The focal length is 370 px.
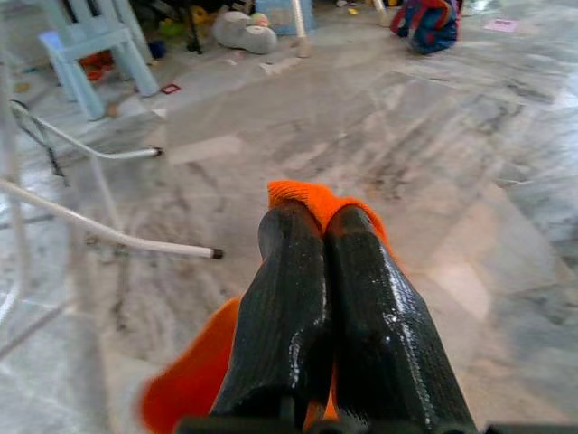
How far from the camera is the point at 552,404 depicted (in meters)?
0.684

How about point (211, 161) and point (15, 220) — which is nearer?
point (15, 220)

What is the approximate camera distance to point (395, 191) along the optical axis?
106.6 cm

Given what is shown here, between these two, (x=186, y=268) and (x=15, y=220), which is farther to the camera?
(x=186, y=268)

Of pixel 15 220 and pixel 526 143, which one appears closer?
pixel 15 220

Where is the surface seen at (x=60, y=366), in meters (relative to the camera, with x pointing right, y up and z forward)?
(-0.508, -0.343, 0.815)

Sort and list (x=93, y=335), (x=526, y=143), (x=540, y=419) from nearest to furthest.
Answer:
(x=540, y=419) → (x=93, y=335) → (x=526, y=143)

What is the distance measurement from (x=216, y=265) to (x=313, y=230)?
90.3 cm

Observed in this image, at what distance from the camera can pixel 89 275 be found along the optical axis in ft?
3.175

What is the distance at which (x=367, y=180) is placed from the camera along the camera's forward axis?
1108 millimetres

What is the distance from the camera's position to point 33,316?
35.47 inches

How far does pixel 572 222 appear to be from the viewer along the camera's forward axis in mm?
938

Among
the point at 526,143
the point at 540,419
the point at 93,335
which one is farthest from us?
the point at 526,143

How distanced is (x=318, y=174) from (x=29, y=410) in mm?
910

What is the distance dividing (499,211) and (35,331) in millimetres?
1216

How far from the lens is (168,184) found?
1.178 m

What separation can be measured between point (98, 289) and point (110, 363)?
209 millimetres

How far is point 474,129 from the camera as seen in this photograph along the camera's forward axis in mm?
1229

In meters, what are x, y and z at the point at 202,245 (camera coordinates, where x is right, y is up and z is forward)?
(-0.233, -0.089, 0.996)

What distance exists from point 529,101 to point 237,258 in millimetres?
1179

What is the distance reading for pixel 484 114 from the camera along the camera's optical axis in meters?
1.283

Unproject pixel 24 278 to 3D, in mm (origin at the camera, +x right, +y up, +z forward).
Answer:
(-600, -151, 831)

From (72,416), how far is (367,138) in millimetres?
1094
